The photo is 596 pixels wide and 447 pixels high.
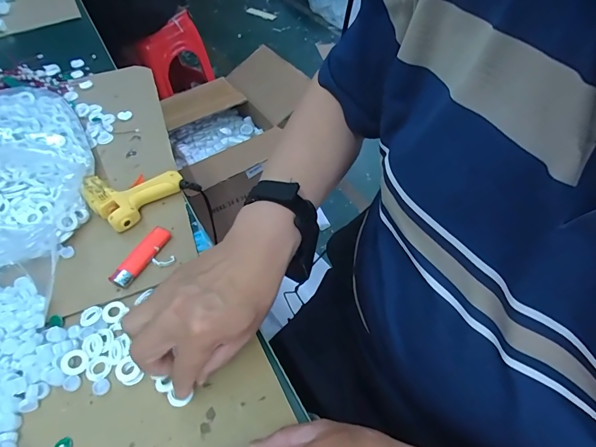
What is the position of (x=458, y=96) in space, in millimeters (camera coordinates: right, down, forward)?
(106, -84, 243)

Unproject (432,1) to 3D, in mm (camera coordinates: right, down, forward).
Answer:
(93, -154, 255)

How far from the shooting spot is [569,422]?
0.805 ft

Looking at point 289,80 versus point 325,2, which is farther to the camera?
point 325,2

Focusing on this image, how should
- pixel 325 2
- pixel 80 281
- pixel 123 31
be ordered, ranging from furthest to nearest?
pixel 325 2 > pixel 123 31 > pixel 80 281

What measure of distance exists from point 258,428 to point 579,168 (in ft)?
1.00

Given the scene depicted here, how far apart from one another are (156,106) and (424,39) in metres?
0.50

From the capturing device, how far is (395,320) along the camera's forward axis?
0.33 m

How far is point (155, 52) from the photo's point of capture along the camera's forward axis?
1383 millimetres

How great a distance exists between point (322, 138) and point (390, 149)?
0.293 ft

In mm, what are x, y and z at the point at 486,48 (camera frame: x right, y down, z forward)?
(115, -107, 224)

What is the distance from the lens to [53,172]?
0.48 metres

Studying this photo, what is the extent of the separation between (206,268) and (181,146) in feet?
3.10

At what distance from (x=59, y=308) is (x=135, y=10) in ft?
3.98

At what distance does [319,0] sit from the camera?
7.534 feet

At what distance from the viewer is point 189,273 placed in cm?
31.4

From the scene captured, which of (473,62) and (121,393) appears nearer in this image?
(473,62)

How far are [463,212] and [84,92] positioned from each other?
669 millimetres

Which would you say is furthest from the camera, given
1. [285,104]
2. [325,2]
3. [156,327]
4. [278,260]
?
[325,2]

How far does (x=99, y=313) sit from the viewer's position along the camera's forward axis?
382mm

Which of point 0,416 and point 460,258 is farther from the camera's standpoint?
point 0,416

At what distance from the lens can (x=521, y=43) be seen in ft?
0.67

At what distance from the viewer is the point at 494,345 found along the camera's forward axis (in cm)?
26.0
